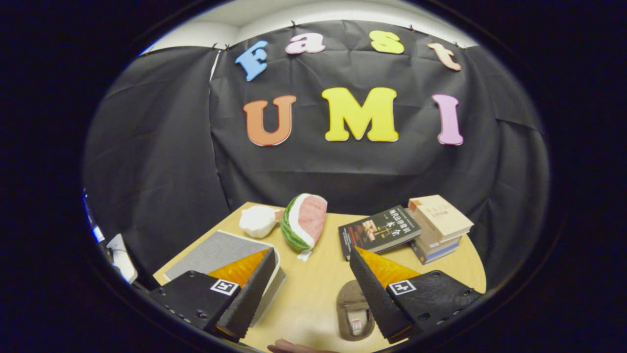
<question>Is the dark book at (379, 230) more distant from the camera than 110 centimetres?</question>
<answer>no</answer>
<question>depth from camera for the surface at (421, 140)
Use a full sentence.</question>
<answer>Looking through the camera, the surface at (421, 140) is about 62.0 centimetres away.</answer>
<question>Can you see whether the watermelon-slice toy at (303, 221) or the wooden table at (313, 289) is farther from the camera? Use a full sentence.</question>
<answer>Out of the watermelon-slice toy at (303, 221) and the wooden table at (313, 289), the one further from the camera is the watermelon-slice toy.</answer>
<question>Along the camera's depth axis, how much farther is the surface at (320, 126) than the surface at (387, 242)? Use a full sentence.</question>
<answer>Along the depth axis, the surface at (320, 126) lies beyond the surface at (387, 242) by 32.7 centimetres.</answer>
